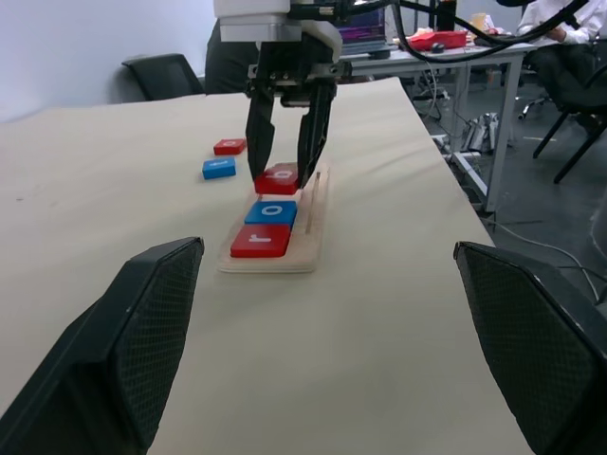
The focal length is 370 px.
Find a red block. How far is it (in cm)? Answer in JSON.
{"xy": [258, 241], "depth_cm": 25.0}
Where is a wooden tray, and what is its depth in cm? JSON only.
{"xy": [300, 260], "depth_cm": 23.0}
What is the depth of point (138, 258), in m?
0.079
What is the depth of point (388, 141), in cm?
42.3
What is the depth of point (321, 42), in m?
0.236
